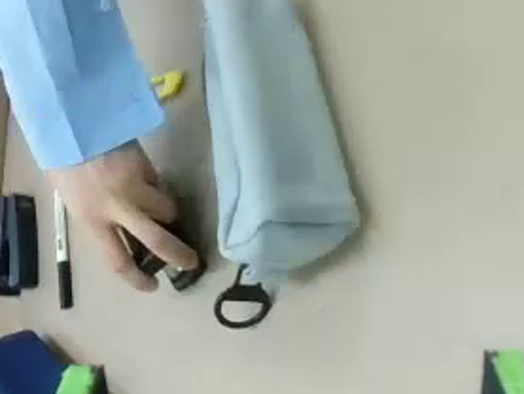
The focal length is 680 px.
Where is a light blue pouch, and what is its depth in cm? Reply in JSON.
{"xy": [288, 209], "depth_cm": 40.1}
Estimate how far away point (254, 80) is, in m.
0.435
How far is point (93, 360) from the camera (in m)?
0.634
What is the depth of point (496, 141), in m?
0.392
